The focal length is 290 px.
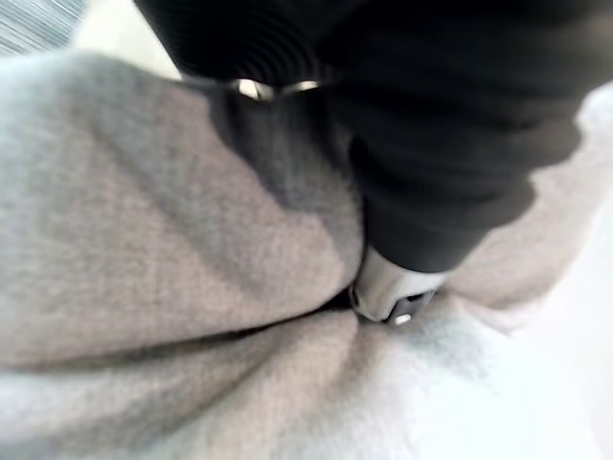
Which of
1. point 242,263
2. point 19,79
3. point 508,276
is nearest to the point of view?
point 19,79

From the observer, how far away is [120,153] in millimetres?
61

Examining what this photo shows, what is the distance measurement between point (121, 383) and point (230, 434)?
2.6 cm

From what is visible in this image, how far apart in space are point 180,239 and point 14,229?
2.5 centimetres

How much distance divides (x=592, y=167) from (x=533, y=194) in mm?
24

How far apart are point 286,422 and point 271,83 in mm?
98

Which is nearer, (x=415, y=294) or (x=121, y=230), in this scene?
(x=121, y=230)

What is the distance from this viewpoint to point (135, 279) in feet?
0.19

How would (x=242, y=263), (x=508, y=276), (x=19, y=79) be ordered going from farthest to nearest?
(x=508, y=276), (x=242, y=263), (x=19, y=79)

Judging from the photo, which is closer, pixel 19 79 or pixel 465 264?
pixel 19 79

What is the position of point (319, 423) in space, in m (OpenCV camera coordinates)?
(0.001, 0.044, 0.069)

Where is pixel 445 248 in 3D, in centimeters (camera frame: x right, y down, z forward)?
(2.9, 0.2, 6.5)

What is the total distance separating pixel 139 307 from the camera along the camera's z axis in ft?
0.19

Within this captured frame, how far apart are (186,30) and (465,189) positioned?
0.09 meters

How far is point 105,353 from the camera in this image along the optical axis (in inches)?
2.33

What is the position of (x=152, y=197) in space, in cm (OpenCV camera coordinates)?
(-3.4, -0.8, 6.2)

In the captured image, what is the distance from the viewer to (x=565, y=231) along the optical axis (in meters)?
0.09

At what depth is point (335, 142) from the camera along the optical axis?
0.248ft

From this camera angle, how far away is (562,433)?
11.5 centimetres

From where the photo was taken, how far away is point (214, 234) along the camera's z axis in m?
0.07

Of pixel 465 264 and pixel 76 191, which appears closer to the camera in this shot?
pixel 76 191

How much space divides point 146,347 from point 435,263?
6.7 centimetres

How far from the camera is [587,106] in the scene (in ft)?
0.23
